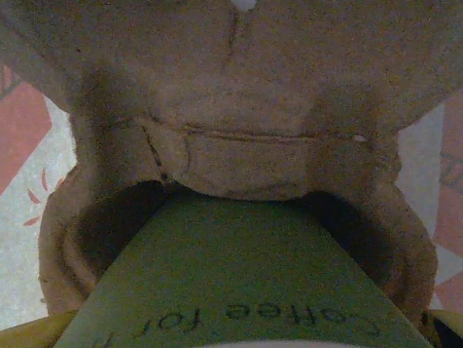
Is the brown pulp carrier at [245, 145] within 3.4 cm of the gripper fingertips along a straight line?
nope
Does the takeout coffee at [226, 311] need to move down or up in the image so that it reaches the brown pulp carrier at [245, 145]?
up
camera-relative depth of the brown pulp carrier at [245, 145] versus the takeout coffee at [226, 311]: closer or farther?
farther
